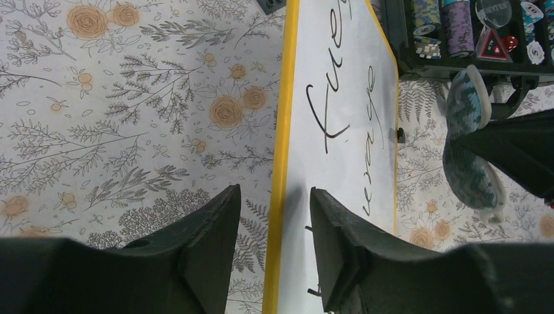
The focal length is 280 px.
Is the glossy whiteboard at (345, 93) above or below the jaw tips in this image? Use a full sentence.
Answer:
In the image, the glossy whiteboard at (345, 93) is above the jaw tips.
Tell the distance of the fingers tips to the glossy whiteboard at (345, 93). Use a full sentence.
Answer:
The gap from the gripper tips to the glossy whiteboard is around 11.1 cm.
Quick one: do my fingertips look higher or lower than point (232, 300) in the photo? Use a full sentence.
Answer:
In the photo, the fingertips appear higher than point (232, 300).
